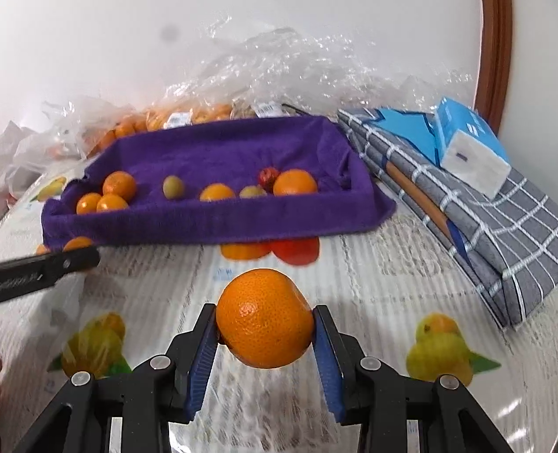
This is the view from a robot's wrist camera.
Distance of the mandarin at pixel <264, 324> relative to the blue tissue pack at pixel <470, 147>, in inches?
approx. 11.5in
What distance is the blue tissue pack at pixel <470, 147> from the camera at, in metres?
approx. 0.240m
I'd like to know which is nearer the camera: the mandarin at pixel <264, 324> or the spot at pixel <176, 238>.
the mandarin at pixel <264, 324>
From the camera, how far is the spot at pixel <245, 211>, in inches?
approx. 8.6in
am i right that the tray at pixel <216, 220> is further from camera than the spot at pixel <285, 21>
no
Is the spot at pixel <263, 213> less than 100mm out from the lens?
no
